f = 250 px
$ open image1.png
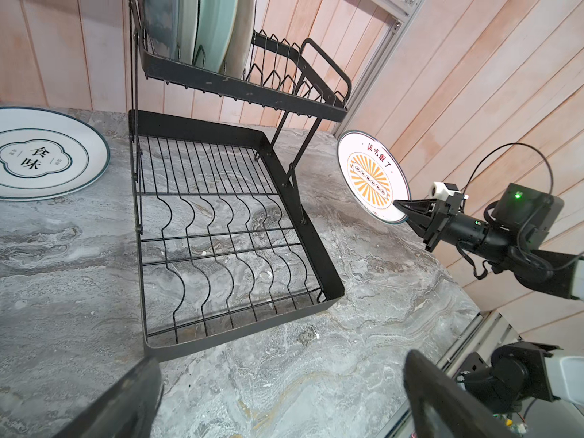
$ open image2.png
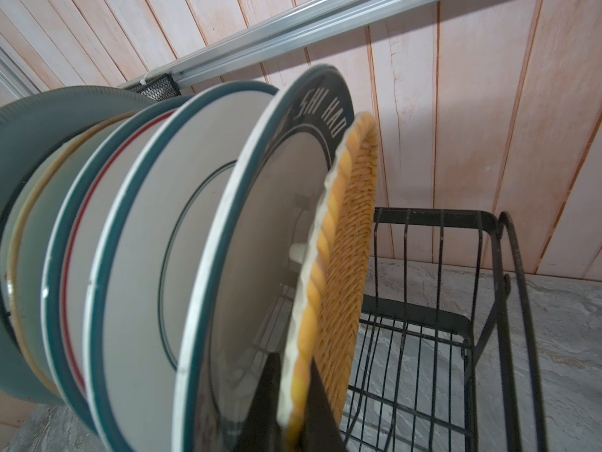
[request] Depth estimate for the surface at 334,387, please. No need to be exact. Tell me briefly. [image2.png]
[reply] It's roughly 13 centimetres from the lens.
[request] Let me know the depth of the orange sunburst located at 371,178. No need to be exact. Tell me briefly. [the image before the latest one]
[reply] I'd say 51 centimetres.
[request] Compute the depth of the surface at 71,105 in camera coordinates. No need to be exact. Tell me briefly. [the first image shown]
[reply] Looks like 49 centimetres.
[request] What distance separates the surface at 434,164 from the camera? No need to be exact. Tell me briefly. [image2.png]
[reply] Estimated at 35 centimetres.
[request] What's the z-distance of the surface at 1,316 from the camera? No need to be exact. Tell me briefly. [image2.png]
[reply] It's about 13 centimetres away.
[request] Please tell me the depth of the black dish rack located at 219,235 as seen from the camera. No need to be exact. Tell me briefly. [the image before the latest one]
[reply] Estimated at 44 centimetres.
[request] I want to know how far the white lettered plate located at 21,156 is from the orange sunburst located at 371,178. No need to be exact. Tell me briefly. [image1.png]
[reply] My estimate is 60 centimetres.
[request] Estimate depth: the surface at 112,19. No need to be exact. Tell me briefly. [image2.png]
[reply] I'd say 36 centimetres.
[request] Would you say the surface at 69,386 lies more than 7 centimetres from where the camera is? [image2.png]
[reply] Yes.
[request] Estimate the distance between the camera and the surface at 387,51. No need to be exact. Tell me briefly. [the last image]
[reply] Somewhere near 28 centimetres.
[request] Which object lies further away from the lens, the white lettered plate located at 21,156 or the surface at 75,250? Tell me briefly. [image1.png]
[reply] The white lettered plate located at 21,156 is further.
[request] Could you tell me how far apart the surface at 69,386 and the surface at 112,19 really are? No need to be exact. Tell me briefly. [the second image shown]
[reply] Around 49 centimetres, point to point.
